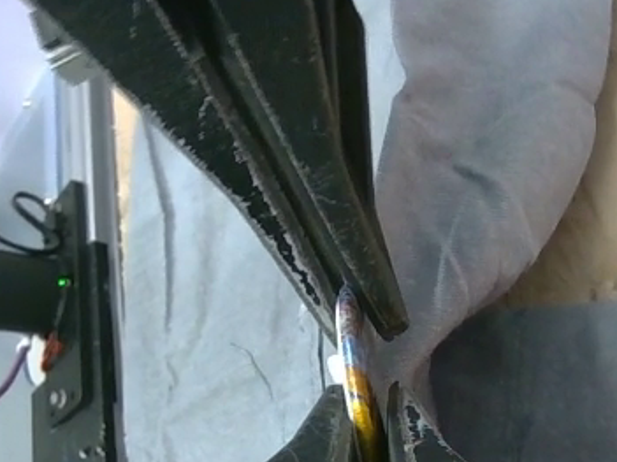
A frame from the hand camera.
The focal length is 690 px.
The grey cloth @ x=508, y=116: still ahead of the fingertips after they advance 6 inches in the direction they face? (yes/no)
no
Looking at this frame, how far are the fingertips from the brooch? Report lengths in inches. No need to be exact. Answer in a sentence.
Distance is 1 inch.
